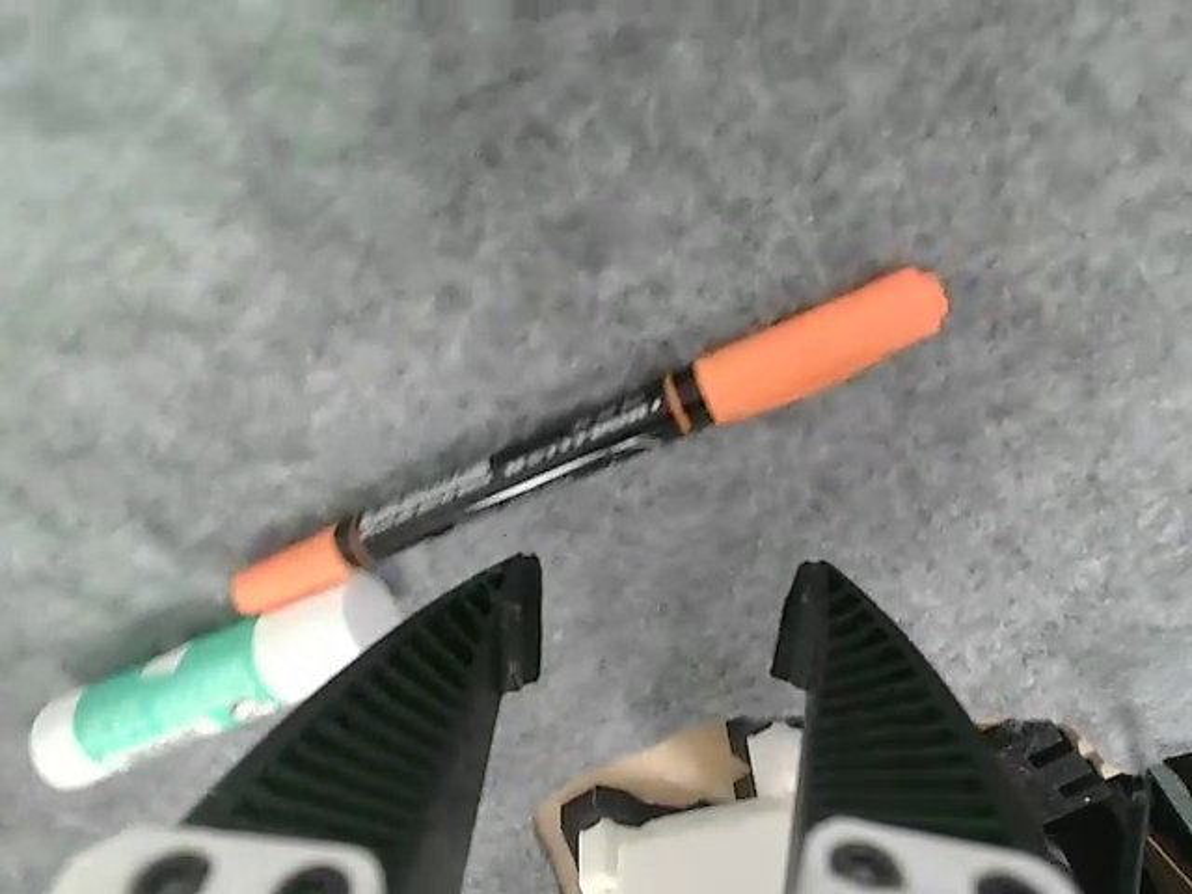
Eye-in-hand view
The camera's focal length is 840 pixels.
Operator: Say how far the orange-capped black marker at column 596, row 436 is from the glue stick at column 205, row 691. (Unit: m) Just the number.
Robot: 0.092
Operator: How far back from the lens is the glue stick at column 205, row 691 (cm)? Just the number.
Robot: 16.4
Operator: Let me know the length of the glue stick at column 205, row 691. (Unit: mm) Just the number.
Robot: 84
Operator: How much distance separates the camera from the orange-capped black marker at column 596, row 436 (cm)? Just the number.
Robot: 14.8
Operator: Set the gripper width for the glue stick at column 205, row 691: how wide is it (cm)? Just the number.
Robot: 1.8
